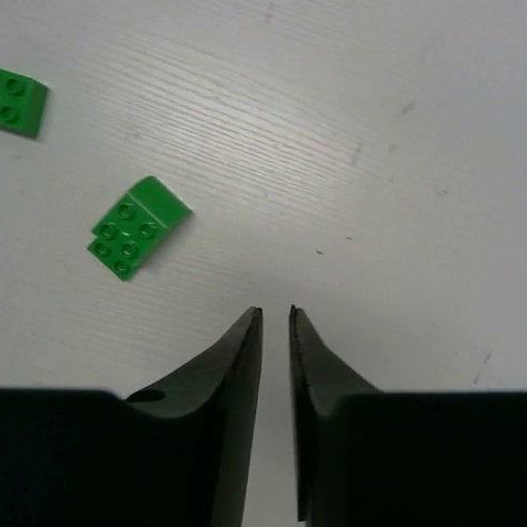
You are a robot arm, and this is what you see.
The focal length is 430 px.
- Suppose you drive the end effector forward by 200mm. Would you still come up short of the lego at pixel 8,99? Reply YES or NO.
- NO.
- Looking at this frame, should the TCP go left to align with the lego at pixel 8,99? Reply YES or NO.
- YES.
